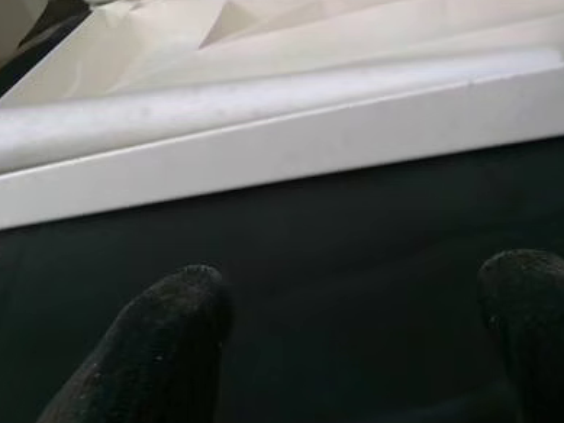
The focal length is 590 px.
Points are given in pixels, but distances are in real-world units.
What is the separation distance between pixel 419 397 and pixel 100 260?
0.173 meters

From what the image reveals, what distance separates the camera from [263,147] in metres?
0.269

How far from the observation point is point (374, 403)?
0.180 m

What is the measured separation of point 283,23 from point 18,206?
0.187 meters

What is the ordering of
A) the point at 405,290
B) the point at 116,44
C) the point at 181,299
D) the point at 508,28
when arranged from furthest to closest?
the point at 116,44, the point at 508,28, the point at 405,290, the point at 181,299

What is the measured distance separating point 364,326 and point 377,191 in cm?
7.7

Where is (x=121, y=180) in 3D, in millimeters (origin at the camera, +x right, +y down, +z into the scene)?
(-79, -15, 295)

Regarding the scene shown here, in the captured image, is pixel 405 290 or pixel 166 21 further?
pixel 166 21

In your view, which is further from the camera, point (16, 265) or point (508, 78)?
point (16, 265)

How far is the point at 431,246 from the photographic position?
0.228 metres

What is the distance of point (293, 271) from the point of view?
0.788 feet

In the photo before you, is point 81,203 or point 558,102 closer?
point 558,102

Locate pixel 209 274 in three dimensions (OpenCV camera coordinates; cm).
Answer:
(-1.2, 1.1, 10.1)

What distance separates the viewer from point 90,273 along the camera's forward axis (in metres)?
0.282

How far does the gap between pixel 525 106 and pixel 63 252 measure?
8.99 inches

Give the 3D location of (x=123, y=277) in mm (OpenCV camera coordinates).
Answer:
(-71, 30, 271)

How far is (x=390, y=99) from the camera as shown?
0.243 meters

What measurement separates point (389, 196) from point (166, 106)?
0.373 ft

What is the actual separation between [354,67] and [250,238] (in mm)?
91

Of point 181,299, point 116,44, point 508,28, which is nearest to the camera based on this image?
point 181,299

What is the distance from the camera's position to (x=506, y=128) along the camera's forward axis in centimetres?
24.0

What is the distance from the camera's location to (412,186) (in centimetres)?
25.9

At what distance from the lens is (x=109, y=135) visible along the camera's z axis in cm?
29.0
